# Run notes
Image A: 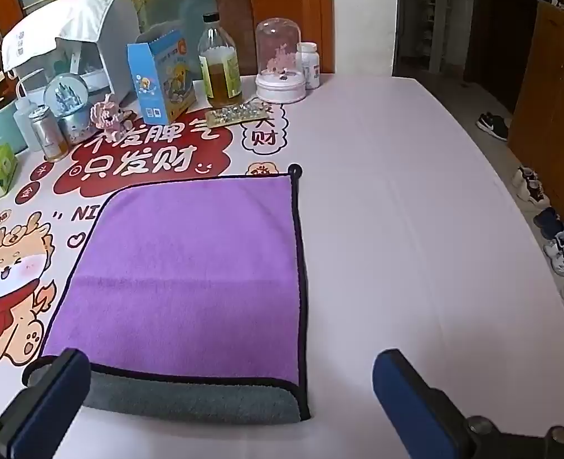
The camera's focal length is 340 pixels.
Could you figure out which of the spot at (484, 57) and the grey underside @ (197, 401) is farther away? The spot at (484, 57)
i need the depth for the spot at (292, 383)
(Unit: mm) Around 287 millimeters
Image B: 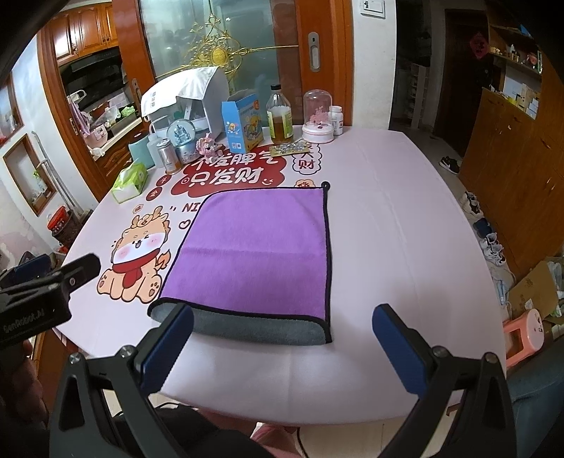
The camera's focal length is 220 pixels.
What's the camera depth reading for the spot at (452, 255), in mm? Around 335 millimeters
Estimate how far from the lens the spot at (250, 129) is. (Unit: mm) Around 598 millimeters
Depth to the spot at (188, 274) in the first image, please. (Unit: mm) Around 377 millimeters
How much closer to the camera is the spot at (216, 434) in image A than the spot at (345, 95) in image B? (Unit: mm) 381 millimeters
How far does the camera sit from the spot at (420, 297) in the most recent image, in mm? Around 297 millimeters
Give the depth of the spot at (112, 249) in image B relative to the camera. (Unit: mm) Around 432 millimeters
